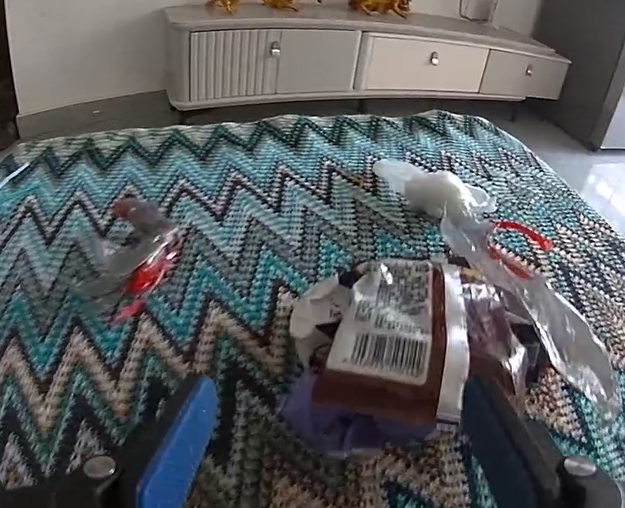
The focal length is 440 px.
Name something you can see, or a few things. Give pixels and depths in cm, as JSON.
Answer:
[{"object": "zigzag blanket", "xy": [74, 352], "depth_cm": 21.2}]

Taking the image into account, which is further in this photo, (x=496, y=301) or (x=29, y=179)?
(x=29, y=179)

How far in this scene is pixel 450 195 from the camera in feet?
1.065

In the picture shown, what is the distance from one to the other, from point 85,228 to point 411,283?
0.231 m

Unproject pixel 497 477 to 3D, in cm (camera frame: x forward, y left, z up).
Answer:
(8.0, -3.9, -4.8)

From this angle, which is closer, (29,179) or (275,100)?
(29,179)

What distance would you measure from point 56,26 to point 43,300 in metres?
1.461

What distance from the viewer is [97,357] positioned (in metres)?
0.213

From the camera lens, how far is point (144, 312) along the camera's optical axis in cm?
24.1

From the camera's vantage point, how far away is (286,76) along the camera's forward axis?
54.50 inches

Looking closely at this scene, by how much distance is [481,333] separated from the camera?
0.188 meters

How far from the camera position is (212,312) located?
24.8 cm

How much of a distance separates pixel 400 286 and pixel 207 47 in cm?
125.0

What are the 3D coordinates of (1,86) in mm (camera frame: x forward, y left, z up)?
(1395, 1311, 699)

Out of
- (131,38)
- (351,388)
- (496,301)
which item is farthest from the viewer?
(131,38)

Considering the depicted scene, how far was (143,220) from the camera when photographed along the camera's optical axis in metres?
0.274

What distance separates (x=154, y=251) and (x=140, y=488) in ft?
0.627

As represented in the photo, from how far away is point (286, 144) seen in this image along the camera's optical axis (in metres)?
0.408
